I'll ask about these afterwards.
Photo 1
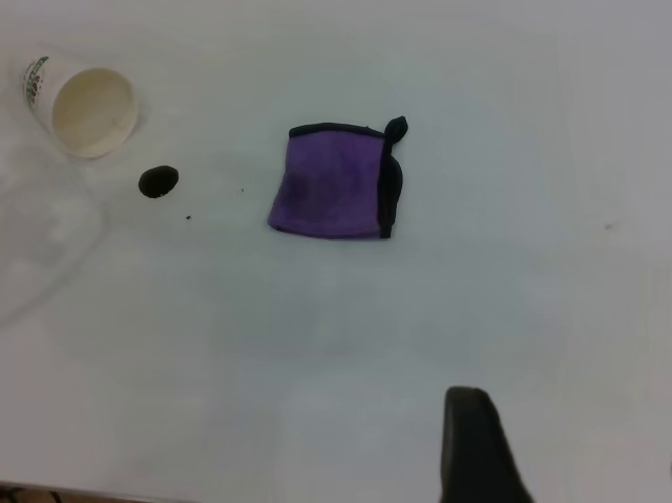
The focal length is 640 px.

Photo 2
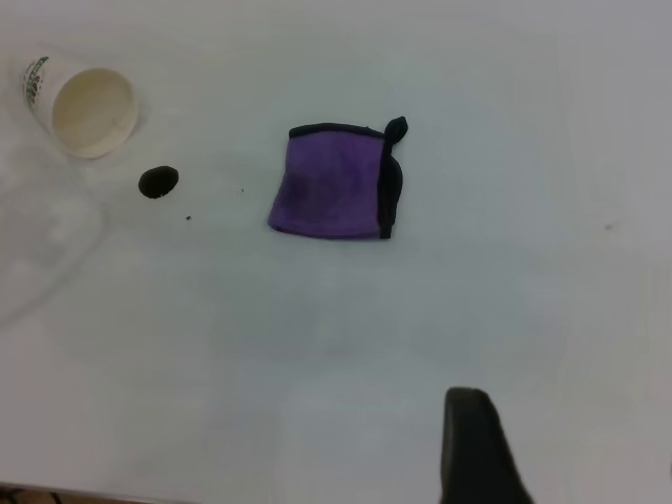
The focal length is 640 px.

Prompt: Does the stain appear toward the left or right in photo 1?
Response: left

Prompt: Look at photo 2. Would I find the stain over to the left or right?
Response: left

